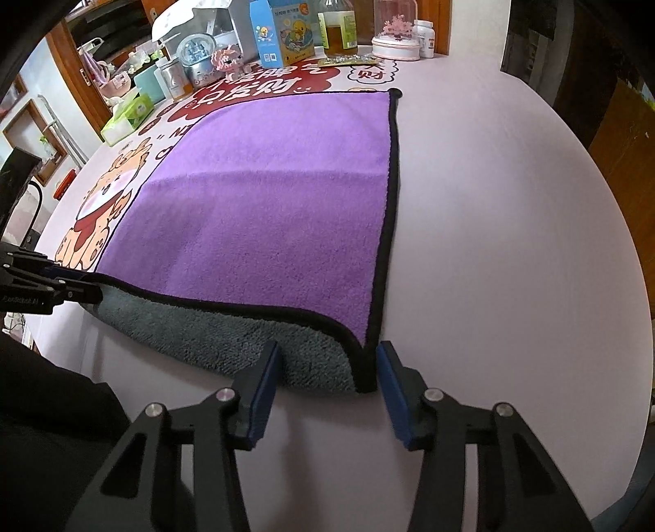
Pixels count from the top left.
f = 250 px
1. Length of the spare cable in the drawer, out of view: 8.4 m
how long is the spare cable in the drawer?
8.4 m
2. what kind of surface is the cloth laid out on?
a pale, rounded tabletop
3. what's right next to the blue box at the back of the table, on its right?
A bottle of amber liquid with a green and white label is just right of the blue box.
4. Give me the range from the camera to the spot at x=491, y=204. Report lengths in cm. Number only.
16.9
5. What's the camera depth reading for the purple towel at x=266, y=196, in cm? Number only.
19.0
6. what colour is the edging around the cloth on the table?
The cloth's edging is black.
